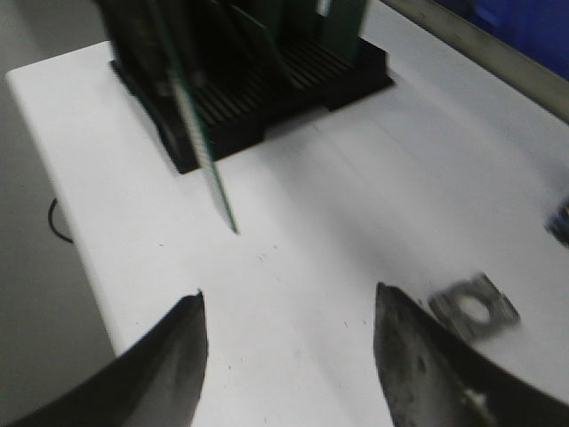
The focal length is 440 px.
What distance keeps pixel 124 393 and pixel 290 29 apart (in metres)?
0.519

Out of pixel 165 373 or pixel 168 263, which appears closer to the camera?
pixel 165 373

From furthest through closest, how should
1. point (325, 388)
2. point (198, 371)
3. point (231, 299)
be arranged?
1. point (231, 299)
2. point (325, 388)
3. point (198, 371)

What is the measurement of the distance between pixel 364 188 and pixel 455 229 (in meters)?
0.088

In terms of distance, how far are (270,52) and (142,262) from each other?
237 mm

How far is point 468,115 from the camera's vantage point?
18.96 inches

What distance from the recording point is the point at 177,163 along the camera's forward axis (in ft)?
1.384

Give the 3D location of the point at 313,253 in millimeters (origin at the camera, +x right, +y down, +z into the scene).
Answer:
(27, 42, 368)

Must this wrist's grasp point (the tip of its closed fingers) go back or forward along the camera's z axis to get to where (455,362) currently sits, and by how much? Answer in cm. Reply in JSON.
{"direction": "back", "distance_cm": 4.0}

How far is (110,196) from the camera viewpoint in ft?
1.316

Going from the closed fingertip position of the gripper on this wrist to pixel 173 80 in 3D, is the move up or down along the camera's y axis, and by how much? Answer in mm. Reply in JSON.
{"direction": "up", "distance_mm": 74}

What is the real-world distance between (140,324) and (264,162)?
0.190m

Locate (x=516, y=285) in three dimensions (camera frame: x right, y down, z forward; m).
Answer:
(0.187, 0.065, 0.353)

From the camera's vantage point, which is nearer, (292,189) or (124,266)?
(124,266)

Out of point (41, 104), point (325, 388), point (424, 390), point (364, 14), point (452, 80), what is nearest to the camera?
point (424, 390)

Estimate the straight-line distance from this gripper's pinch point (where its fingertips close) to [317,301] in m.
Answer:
0.229

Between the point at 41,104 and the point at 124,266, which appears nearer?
the point at 124,266

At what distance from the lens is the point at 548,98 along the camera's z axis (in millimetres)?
481

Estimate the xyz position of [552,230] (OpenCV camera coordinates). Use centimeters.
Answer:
(23.4, 2.4, 38.2)

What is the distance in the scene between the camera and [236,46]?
0.500m

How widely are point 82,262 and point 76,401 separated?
31.8 cm

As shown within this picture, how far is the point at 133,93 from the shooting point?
484 mm

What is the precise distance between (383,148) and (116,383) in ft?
1.333

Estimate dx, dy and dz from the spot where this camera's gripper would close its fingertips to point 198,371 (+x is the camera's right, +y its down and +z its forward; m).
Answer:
(-0.023, 0.008, -0.012)

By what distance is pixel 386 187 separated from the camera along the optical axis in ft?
1.362

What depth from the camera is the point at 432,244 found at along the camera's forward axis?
1.234 ft

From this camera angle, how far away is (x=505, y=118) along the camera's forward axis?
0.478 meters
